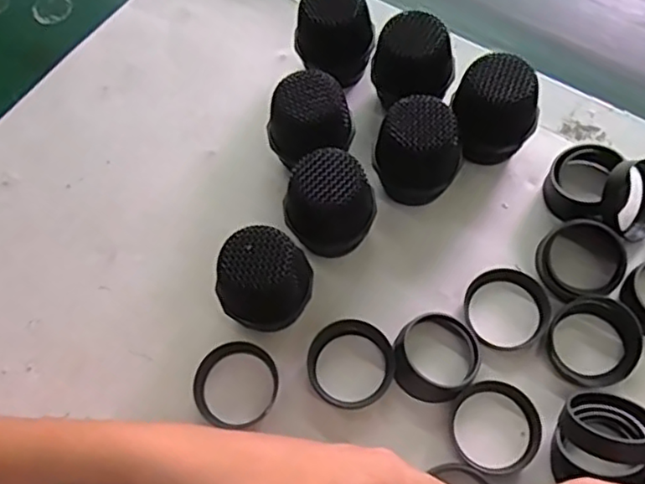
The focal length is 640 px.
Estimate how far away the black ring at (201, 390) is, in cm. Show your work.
Endpoints: (237, 340), (236, 430)
Actual span ≈ 4.6 cm
Span in the image = sqrt((237 - 236)^2 + (430 - 340)^2) = 90 px
Distance from the camera = focal length * actual span / span in the image = 640 * 4.6 / 90 = 32.7 cm
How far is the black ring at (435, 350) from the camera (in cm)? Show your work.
Endpoints: (436, 312), (436, 403)
Actual span ≈ 4.6 cm
Span in the image = 403 - 312 = 91 px
Distance from the camera = focal length * actual span / span in the image = 640 * 4.6 / 91 = 32.4 cm
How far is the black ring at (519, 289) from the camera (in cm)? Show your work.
Endpoints: (463, 309), (551, 309)
Actual span ≈ 4.7 cm
Span in the image = 551 - 463 = 88 px
Distance from the camera = focal length * actual span / span in the image = 640 * 4.7 / 88 = 34.2 cm
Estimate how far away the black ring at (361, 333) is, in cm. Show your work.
Endpoints: (350, 318), (350, 409)
Actual span ≈ 4.7 cm
Span in the image = 409 - 318 = 91 px
Distance from the camera = focal length * actual span / span in the image = 640 * 4.7 / 91 = 33.1 cm
